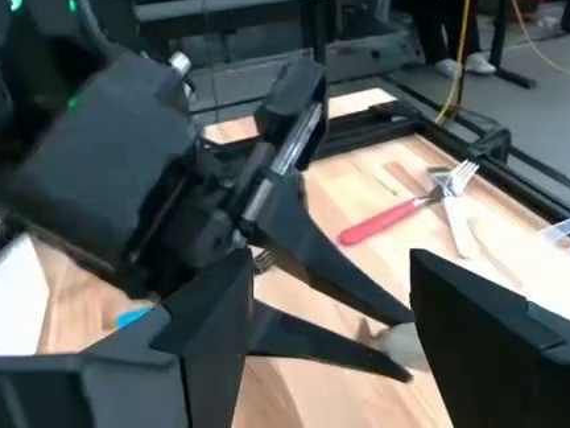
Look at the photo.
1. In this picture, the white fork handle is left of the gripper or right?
right
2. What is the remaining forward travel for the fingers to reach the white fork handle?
11.7 inches
